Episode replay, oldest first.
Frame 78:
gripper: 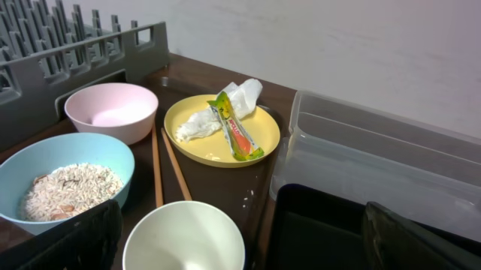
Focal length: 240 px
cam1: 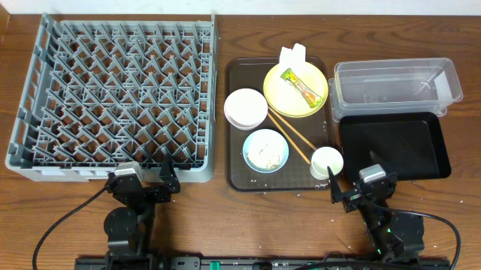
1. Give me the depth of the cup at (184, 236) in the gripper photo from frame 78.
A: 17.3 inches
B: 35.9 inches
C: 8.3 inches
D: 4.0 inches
C
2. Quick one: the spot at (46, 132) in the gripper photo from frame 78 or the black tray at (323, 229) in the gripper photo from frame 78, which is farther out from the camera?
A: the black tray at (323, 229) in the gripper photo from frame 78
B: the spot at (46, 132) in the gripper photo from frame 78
B
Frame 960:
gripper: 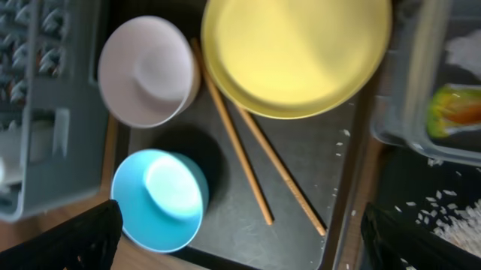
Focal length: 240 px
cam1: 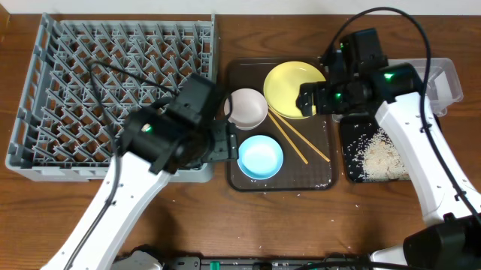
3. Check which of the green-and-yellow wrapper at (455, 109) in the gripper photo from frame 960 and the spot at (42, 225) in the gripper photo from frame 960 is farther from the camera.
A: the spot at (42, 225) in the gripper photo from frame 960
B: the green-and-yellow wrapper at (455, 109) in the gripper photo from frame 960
A
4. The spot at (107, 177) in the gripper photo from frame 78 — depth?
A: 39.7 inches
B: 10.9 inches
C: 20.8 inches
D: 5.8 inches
B
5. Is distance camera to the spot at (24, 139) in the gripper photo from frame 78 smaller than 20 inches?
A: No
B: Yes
B
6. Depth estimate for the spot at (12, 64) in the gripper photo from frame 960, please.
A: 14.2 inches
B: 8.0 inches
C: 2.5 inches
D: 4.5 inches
A
